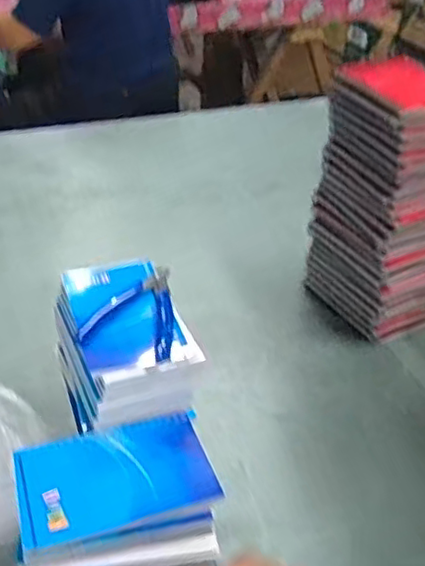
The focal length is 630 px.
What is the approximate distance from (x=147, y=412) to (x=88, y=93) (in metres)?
1.39

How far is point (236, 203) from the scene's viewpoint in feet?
3.22

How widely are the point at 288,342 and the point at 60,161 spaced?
1.741ft

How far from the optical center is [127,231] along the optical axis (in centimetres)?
90.0

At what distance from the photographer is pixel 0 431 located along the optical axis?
51.1 centimetres

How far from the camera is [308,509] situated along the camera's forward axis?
0.58m

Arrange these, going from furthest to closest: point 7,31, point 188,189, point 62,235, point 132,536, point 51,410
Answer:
point 7,31 → point 188,189 → point 62,235 → point 51,410 → point 132,536

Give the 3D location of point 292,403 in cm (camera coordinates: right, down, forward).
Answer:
(8.5, 13.1, 69.1)

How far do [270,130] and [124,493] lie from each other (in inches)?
32.07

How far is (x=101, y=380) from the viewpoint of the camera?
45.3 cm

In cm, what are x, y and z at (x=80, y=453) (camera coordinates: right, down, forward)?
(-9.8, 12.6, 45.6)

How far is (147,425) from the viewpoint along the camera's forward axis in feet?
1.57

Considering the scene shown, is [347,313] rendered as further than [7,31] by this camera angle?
No

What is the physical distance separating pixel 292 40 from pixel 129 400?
7.933 feet

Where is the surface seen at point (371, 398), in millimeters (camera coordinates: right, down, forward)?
(172, 126, 705)

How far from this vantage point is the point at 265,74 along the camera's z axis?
2.81 metres

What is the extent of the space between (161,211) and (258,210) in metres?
0.15

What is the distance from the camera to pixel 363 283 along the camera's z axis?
0.75 m

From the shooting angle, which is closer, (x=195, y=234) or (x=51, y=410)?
(x=51, y=410)

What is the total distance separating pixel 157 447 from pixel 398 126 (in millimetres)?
376

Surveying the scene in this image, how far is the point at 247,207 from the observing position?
97.2 centimetres

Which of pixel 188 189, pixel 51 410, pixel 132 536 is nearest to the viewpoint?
pixel 132 536
